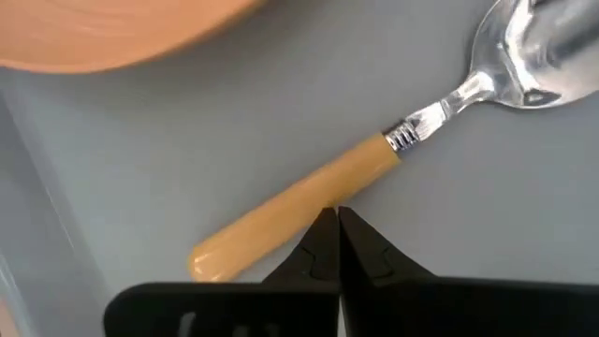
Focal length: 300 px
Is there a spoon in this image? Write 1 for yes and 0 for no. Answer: 1
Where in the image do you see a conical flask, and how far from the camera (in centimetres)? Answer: No conical flask in this image.
